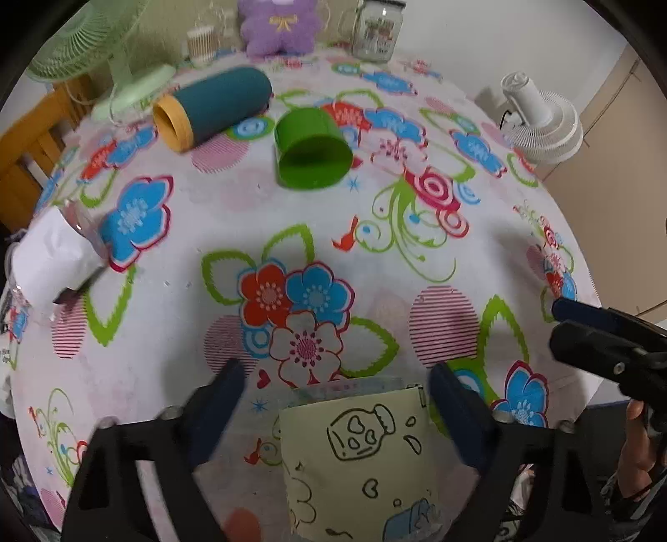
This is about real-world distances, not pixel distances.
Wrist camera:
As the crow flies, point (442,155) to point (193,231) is 9.5 inches.
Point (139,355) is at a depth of 4.9 inches.
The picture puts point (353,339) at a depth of 5.8 inches.
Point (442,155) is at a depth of 8.8 inches.
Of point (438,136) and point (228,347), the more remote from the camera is point (438,136).
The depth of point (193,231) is 6.2 inches.
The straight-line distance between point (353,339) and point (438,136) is 9.7 inches.
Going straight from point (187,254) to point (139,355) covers 3.0 inches.
